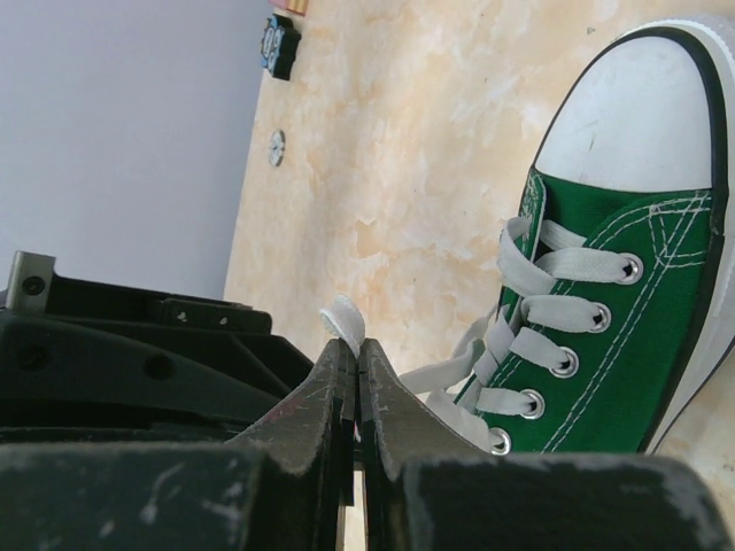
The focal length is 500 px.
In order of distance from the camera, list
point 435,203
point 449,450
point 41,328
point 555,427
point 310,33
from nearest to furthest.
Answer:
point 449,450
point 41,328
point 555,427
point 435,203
point 310,33

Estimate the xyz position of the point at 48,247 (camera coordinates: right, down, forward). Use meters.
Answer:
(-0.408, -0.036, 0.632)

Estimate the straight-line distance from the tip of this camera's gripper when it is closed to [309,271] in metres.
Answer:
0.314

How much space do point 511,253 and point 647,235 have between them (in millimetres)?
43

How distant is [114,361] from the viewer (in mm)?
141

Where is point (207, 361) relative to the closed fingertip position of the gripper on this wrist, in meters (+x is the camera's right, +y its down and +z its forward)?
(-0.052, 0.008, 0.022)

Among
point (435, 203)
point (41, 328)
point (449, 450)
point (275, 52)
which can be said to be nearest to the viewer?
point (449, 450)

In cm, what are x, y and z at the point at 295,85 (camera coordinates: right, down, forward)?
(-7.3, -19.4, 50.7)

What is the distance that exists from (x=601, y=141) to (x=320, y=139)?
0.320 m

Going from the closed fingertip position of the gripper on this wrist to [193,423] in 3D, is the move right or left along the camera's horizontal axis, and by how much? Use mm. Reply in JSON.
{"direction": "left", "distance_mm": 50}

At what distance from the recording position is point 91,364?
13.9 centimetres

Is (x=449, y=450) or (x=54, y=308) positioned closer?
(x=449, y=450)

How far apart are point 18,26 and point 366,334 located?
503mm

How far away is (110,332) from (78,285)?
0.100 feet

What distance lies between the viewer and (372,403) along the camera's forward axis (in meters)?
0.093

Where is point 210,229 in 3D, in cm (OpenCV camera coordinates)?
(-22.5, -6.7, 71.5)

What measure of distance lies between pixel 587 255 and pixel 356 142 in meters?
0.270

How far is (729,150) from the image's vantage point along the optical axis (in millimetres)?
136

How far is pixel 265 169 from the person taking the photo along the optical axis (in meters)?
0.574

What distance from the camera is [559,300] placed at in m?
0.157

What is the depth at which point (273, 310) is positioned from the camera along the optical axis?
0.531 meters

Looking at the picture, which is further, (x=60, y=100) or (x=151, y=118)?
(x=151, y=118)

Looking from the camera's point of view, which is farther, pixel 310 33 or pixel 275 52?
pixel 275 52

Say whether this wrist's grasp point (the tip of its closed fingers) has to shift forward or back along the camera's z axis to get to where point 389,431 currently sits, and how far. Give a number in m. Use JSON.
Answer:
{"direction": "back", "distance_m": 0.069}

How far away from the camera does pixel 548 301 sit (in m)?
0.160

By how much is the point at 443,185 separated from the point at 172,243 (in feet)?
1.692

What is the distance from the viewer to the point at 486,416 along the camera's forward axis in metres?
0.172
